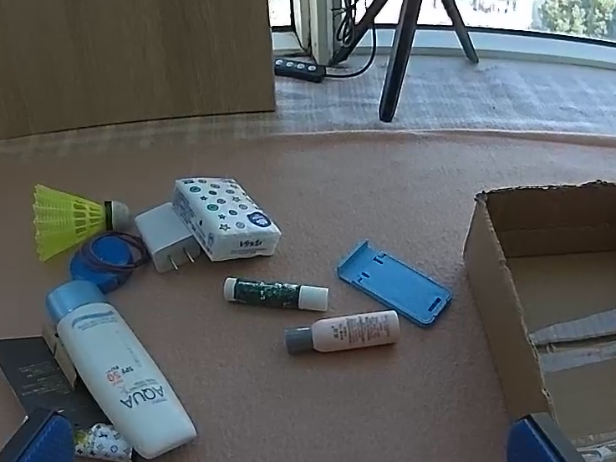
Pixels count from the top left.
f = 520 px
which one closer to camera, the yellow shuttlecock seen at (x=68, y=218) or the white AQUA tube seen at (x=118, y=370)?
the white AQUA tube
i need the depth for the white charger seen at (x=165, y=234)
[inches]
14.8 in
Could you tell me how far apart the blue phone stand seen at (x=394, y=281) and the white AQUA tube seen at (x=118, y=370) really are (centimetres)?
19.4 cm
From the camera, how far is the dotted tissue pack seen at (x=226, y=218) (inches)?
14.1 in
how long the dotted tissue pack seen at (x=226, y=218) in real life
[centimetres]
8.5 cm
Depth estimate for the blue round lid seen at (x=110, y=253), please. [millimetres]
379 mm
